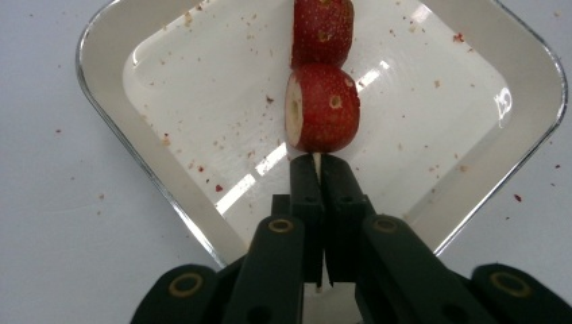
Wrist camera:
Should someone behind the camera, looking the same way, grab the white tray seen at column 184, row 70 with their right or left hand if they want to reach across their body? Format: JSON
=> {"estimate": "right"}
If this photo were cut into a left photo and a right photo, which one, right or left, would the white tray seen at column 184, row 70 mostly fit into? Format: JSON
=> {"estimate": "left"}
